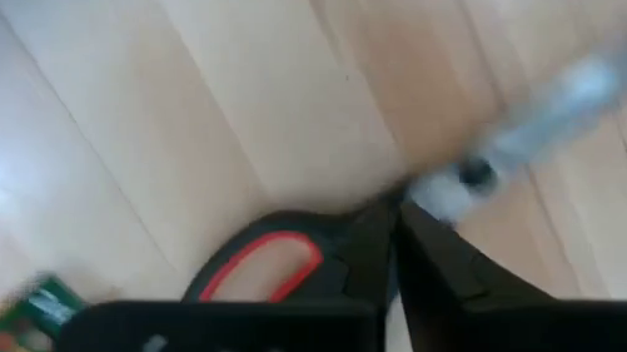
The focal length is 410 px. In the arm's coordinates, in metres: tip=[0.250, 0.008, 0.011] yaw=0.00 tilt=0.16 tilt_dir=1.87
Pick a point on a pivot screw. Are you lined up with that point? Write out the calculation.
Pivot screw: pixel (474, 174)
Where the gripper would land: (389, 189)
Gap right in the picture ≈ 0.028 m
Gap up in the picture ≈ 0.005 m
Picture right, in the arm's axes = (cos(yaw), sin(yaw)) = (cos(0.00), sin(0.00)) = (1.000, 0.000)
Picture up, in the arm's axes = (-sin(yaw), cos(yaw)) = (0.000, 1.000)
Move = gap right × picture right + gap up × picture up = 0.028 × (1.000, 0.000) + 0.005 × (0.000, 1.000) = (0.028, 0.005) m
Goal = tip + move = (0.250, 0.008) + (0.028, 0.005) = (0.278, 0.013) m
Distance to move = √(0.028² + 0.005²) = 0.028 m
Lined up (within 0.02 m)? 0.028 ≥ 0.02, so no
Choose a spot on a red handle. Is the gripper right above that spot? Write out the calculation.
Red handle: pixel (255, 267)
Where the gripper would land: (389, 189)
Gap right in the picture ≈ -0.046 m
Gap up in the picture ≈ -0.029 m
Picture right, in the arm's axes = (cos(yaw), sin(yaw)) = (cos(0.00), sin(0.00)) = (1.000, 0.000)
Picture up, in the arm's axes = (-sin(yaw), cos(yaw)) = (0.000, 1.000)
Move = gap right × picture right + gap up × picture up = -0.046 × (1.000, 0.000) + (-0.029) × (0.000, 1.000) = (-0.046, -0.029) m
Goal = tip + move = (0.250, 0.008) + (-0.046, -0.029) = (0.204, -0.021) m
Distance to move = √((-0.046)² + (-0.029)²) = 0.054 m
Lined up (within 0.02 m)? 0.054 ≥ 0.02, so no
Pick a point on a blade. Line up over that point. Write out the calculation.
Blade: pixel (600, 87)
Where the gripper would land: (389, 189)
Gap right in the picture ≈ 0.065 m
Gap up in the picture ≈ 0.034 m
Picture right, in the arm's axes = (cos(yaw), sin(yaw)) = (cos(0.00), sin(0.00)) = (1.000, 0.000)
Picture up, in the arm's axes = (-sin(yaw), cos(yaw)) = (0.000, 1.000)
Move = gap right × picture right + gap up × picture up = 0.065 × (1.000, 0.000) + 0.034 × (0.000, 1.000) = (0.065, 0.034) m
Goal = tip + move = (0.250, 0.008) + (0.065, 0.034) = (0.315, 0.042) m
Distance to move = √(0.065² + 0.034²) = 0.073 m
Lined up before moving (within 0.02 m)? 0.073 ≥ 0.02, so no
